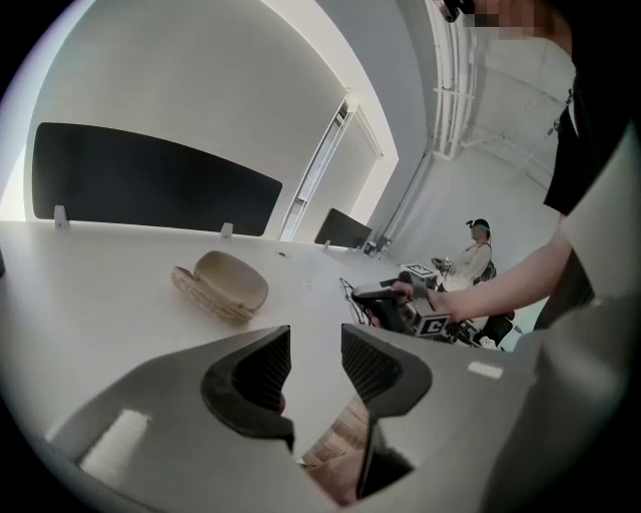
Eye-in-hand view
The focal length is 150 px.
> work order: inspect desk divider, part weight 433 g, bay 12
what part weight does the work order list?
the work order lists a part weight of 433 g.
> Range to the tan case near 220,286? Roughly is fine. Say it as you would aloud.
two hundred eighty-two millimetres
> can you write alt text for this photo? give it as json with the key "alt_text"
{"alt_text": "fisheye view past two black ridged jaws toward a white table with a beige container on it, with people in a bright room to the right"}
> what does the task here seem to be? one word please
grasping
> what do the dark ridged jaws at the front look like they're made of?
they look like they're made of black plastic or rubber.
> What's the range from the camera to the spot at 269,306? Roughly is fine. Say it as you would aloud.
three hundred twenty-seven millimetres
